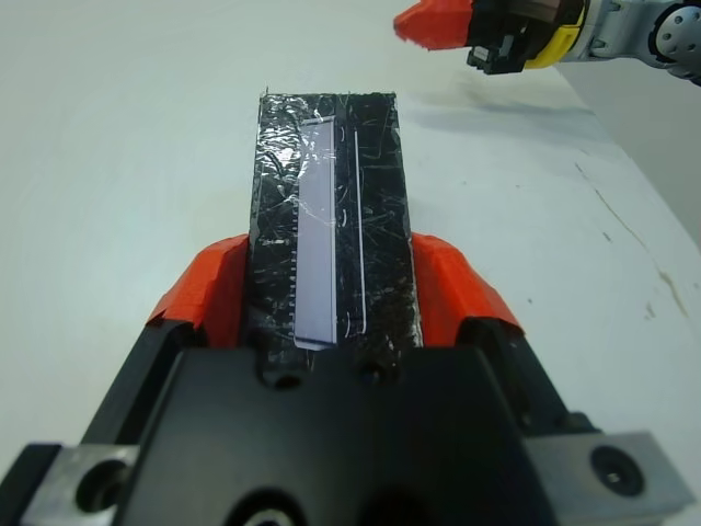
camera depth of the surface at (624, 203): 22 centimetres
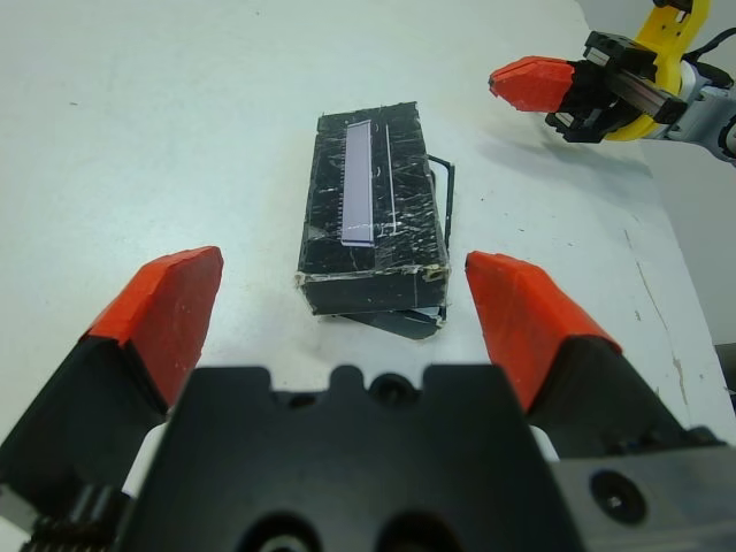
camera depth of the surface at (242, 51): 26 centimetres
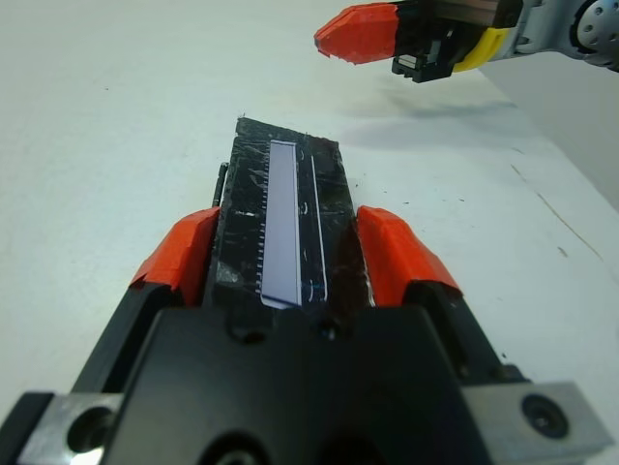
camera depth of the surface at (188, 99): 23 centimetres
